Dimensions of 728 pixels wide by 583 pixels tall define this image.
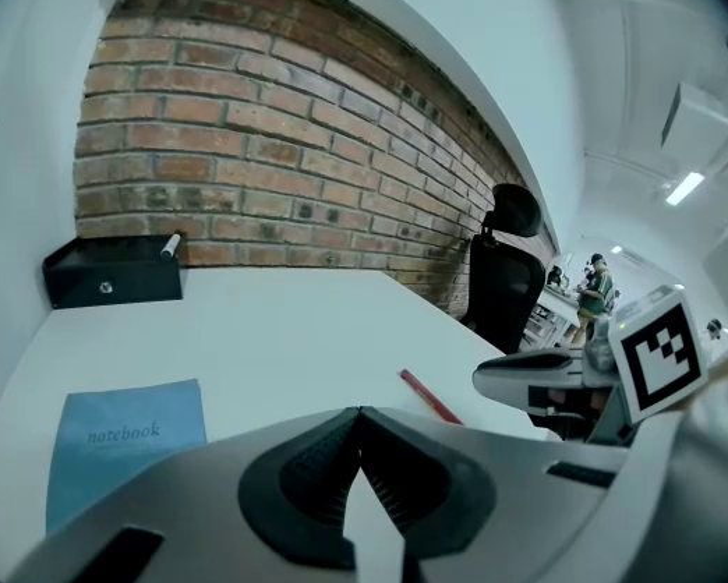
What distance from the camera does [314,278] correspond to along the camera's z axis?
20.18 inches

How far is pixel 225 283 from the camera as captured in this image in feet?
1.217

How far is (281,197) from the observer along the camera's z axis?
44.5 cm

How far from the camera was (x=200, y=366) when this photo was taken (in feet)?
0.627

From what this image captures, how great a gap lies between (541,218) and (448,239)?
1.291ft

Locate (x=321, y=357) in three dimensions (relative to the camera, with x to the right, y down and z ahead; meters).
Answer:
(-0.056, 0.088, 0.268)

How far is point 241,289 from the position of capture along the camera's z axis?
0.369 m

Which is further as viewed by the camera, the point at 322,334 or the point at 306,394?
the point at 322,334

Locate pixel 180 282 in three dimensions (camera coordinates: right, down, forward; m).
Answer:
(-0.291, -0.019, 0.271)

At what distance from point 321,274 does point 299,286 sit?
0.113 meters

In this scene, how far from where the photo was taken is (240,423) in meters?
0.154

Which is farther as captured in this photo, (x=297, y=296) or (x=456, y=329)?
(x=456, y=329)

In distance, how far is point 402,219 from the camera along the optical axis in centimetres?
69.7

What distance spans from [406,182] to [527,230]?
1.472 ft

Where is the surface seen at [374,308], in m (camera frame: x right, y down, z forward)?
(0.022, 0.037, 0.445)

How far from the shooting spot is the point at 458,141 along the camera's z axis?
68.3cm

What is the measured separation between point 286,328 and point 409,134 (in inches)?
25.29

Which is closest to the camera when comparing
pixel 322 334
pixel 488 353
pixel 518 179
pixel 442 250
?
pixel 322 334

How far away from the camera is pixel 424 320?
1.516 feet

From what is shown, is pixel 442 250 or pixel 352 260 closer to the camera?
pixel 352 260

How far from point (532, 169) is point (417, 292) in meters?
0.912

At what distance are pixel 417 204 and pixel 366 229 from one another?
23.1 centimetres

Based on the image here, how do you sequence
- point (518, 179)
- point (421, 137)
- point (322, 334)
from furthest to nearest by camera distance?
point (518, 179) → point (421, 137) → point (322, 334)
